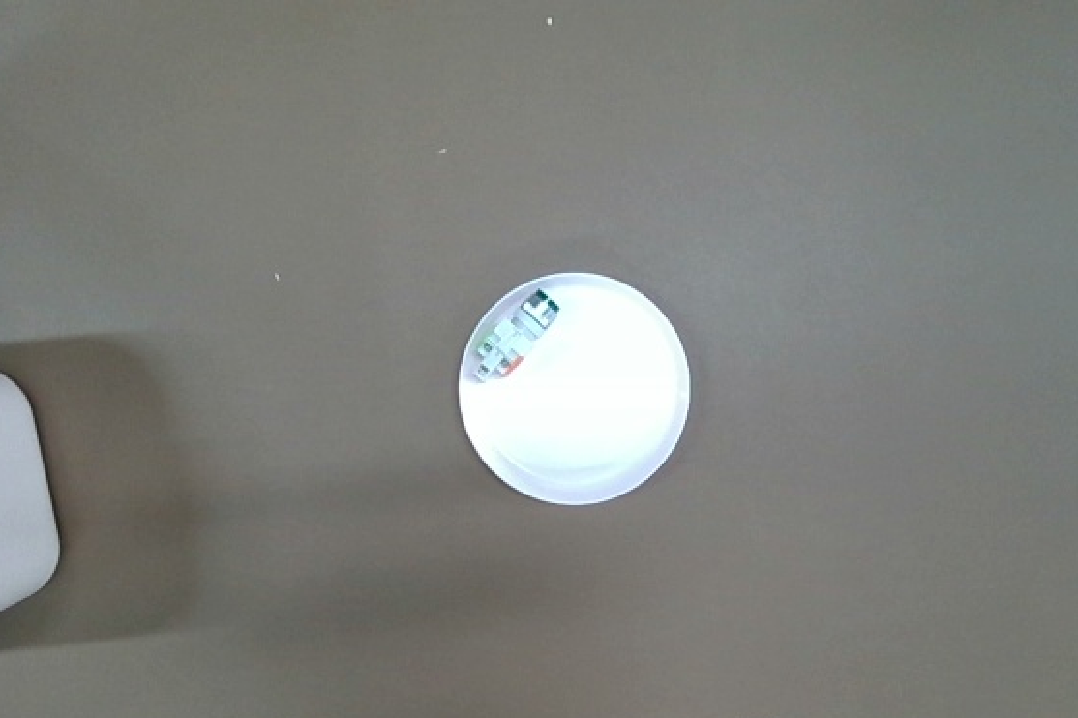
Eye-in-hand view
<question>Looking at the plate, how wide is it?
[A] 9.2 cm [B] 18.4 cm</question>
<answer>[B] 18.4 cm</answer>
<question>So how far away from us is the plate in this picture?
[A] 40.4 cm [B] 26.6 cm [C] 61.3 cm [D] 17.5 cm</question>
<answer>[C] 61.3 cm</answer>
